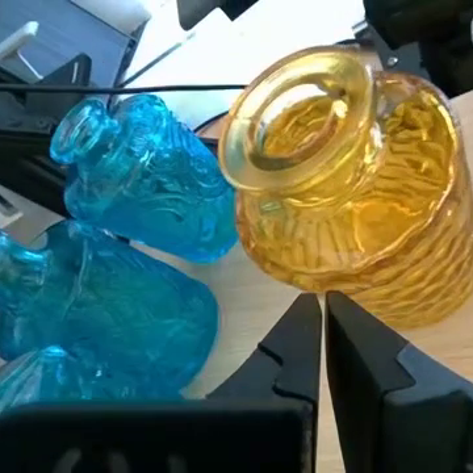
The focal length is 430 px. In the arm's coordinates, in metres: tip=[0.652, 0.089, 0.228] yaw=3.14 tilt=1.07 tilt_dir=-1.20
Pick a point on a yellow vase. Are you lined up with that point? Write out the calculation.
Yellow vase: at (377, 301)
Where the gripper would land if lowered vertically: (416, 378)
Offset right in the image ≈ 0.003 m
Offset up in the image ≈ 0.015 m
Image right, in the arm's axes = (cos(yaw), sin(yaw)) = (cos(3.14), sin(3.14)) = (-1.000, 0.002)
Image up, in the arm's axes = (-sin(yaw), cos(yaw)) = (-0.002, -1.000)
Move = offset right × image right + offset up × image up = 0.003 × (-1.000, 0.002) + 0.015 × (-0.002, -1.000) = (-0.003, -0.015) m
Target = tip + move = (0.652, 0.089) + (-0.003, -0.015) = (0.649, 0.074) m
Distance to move = √((-0.003)² + (-0.015)²) = 0.015 m
Lined up (within 0.02 m)? 0.015 < 0.02, so yes
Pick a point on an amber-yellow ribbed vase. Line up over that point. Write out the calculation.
Amber-yellow ribbed vase: at (356, 197)
Where the gripper would land if lowered vertically: (416, 378)
Offset right in the image ≈ 0.013 m (measured in the arm's xy plane; from this camera angle, the point appears left of the landing spot)
Offset up in the image ≈ 0.031 m
Image right, in the arm's axes = (cos(yaw), sin(yaw)) = (cos(3.14), sin(3.14)) = (-1.000, 0.002)
Image up, in the arm's axes = (-sin(yaw), cos(yaw)) = (-0.002, -1.000)
Move = offset right × image right + offset up × image up = 0.013 × (-1.000, 0.002) + 0.031 × (-0.002, -1.000) = (-0.013, -0.031) m
Target = tip + move = (0.652, 0.089) + (-0.013, -0.031) = (0.639, 0.058) m
Distance to move = √((-0.013)² + (-0.031)²) = 0.034 m
Already lined up (within 0.02 m)? 0.034 ≥ 0.02, so no
